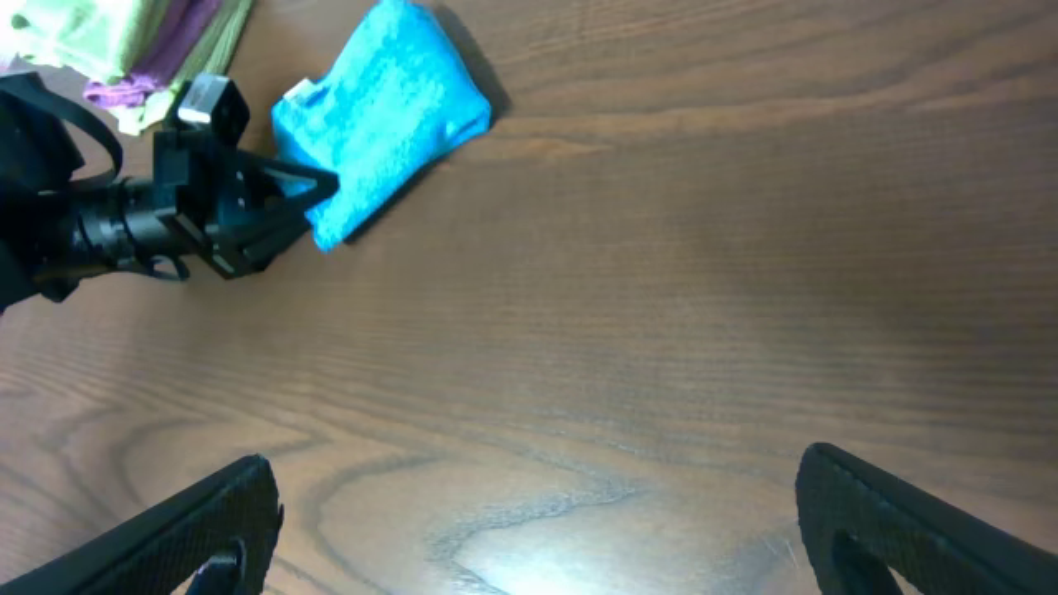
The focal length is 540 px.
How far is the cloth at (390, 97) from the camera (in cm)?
37.1
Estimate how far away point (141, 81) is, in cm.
48.5
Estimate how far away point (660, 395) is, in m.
0.252
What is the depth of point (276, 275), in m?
0.395
